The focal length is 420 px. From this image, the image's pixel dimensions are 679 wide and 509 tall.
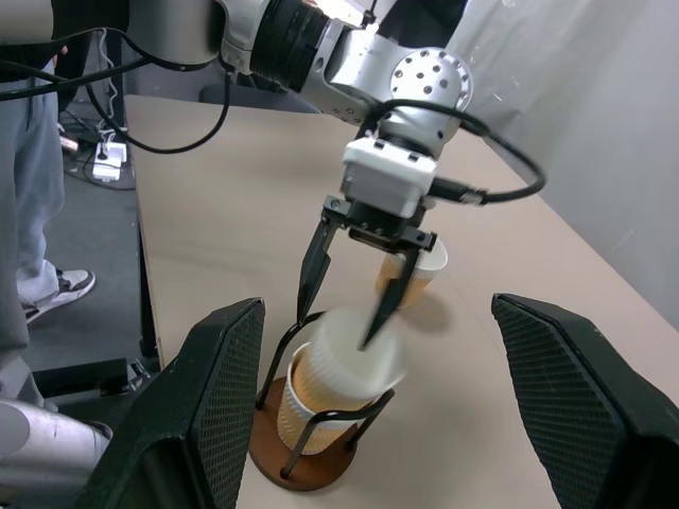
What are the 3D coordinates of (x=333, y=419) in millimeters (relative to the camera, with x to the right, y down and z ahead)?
(0, 106, 274)

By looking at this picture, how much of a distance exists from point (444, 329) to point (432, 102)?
1.051 ft

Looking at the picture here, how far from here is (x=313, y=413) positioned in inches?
11.31

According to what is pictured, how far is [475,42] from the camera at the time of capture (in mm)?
1009

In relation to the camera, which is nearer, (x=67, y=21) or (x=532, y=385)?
(x=532, y=385)

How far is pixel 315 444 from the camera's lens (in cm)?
32.7

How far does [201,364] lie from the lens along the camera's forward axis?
0.071 metres

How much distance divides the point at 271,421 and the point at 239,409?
30.3 cm

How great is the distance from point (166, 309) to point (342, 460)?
222mm

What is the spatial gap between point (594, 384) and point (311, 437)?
0.265m

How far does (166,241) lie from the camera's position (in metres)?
0.482

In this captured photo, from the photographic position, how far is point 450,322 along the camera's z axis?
527 mm

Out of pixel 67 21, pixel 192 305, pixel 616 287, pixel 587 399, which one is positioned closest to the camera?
pixel 587 399

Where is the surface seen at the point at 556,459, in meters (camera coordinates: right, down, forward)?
(0.041, 0.037, 0.076)

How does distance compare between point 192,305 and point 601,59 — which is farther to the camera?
point 601,59

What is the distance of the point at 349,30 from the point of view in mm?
279

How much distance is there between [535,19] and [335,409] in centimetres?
99.0

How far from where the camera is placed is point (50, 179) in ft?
2.612

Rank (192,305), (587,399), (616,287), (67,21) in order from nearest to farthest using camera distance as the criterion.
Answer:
(587,399) < (67,21) < (192,305) < (616,287)

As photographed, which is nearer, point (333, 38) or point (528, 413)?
point (528, 413)

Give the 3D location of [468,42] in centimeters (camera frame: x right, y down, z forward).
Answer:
(32.9, -52.3, 102.0)

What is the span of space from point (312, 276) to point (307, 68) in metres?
0.142

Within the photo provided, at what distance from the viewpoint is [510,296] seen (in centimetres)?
10.0
